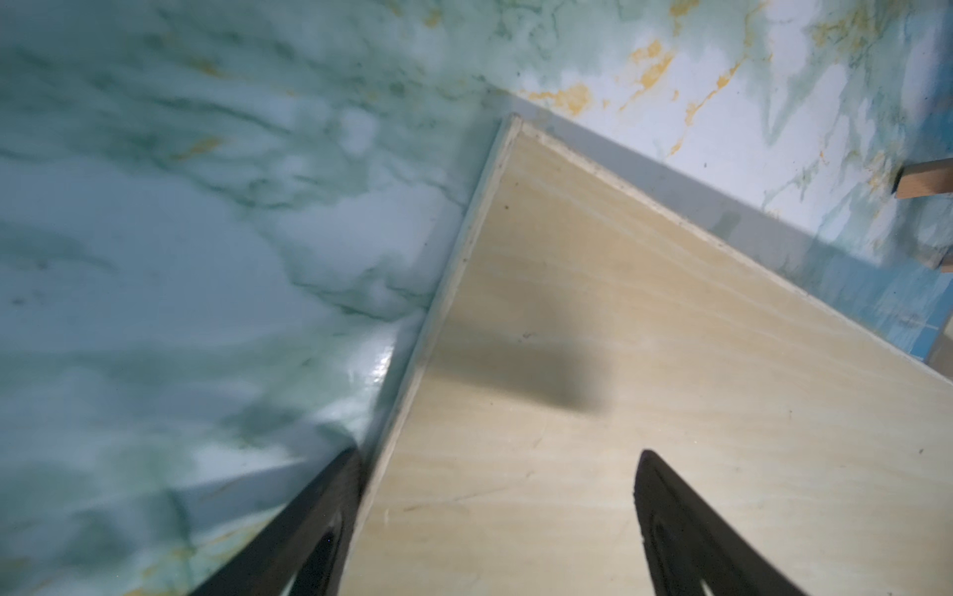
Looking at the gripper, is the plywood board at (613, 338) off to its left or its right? Right.
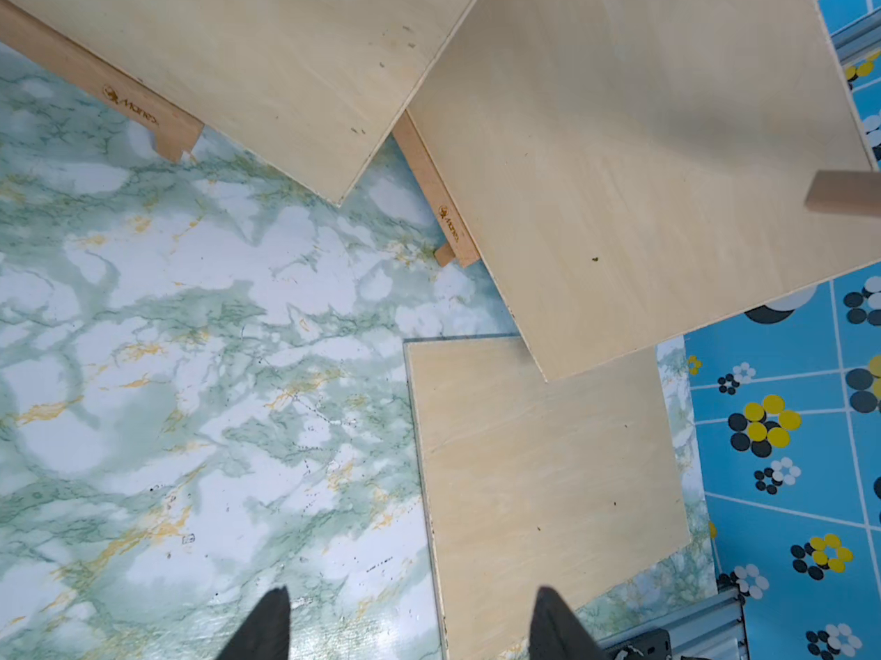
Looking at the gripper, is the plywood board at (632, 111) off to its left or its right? Right.
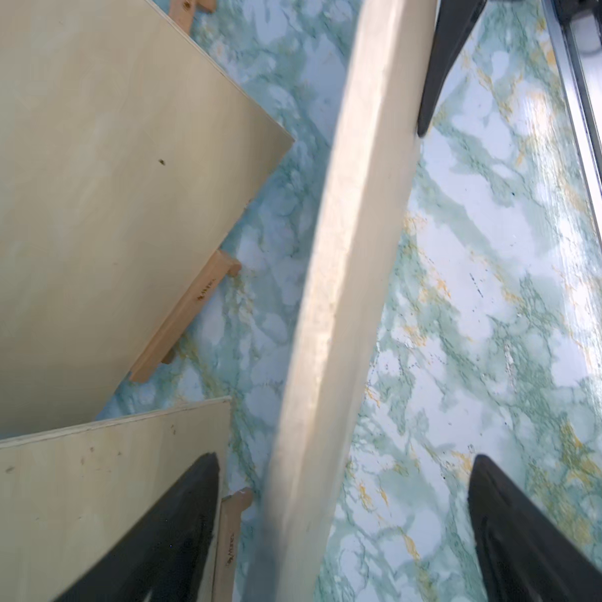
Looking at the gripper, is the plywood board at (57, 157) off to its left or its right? Left.
